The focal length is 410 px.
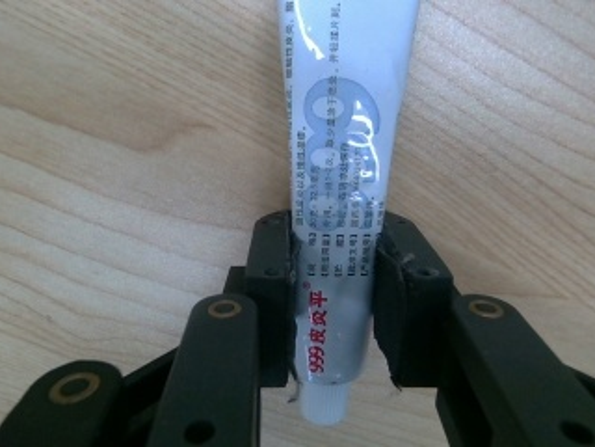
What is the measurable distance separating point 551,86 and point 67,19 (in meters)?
0.111

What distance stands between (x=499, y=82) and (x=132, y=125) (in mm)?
87

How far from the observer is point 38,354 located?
0.124 metres

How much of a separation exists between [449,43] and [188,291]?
0.300ft

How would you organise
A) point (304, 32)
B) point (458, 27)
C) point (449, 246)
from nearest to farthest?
point (304, 32) → point (458, 27) → point (449, 246)

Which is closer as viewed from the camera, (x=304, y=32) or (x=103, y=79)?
(x=304, y=32)

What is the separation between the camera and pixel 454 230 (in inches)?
4.23

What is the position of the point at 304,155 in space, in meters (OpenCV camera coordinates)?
(0.001, -0.012, 0.070)

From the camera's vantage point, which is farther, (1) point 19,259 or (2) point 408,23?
(1) point 19,259

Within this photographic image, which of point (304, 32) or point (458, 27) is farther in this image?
point (458, 27)

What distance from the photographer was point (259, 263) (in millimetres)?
72

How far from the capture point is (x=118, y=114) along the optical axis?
0.316 ft

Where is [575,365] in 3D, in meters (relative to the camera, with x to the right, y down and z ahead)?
(0.086, 0.044, 0.124)

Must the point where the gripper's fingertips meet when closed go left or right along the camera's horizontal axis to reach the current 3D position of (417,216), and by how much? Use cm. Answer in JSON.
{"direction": "right", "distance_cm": 2.2}

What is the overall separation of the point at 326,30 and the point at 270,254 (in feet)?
0.126

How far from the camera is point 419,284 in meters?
0.069

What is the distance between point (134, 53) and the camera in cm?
9.1

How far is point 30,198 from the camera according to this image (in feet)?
0.343

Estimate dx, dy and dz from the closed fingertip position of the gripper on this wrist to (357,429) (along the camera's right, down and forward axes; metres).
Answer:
(0.011, 0.062, 0.022)

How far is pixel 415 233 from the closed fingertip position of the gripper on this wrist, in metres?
0.034

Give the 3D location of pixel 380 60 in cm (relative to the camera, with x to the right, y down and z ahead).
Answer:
(1.3, -2.6, 6.5)

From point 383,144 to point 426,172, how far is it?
3.6 centimetres

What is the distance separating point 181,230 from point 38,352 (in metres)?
0.064

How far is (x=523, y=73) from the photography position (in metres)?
0.093

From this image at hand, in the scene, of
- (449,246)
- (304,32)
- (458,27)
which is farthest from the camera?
(449,246)

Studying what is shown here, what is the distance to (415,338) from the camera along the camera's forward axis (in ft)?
0.241

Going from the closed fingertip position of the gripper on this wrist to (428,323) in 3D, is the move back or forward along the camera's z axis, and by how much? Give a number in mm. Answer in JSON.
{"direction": "back", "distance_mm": 40}
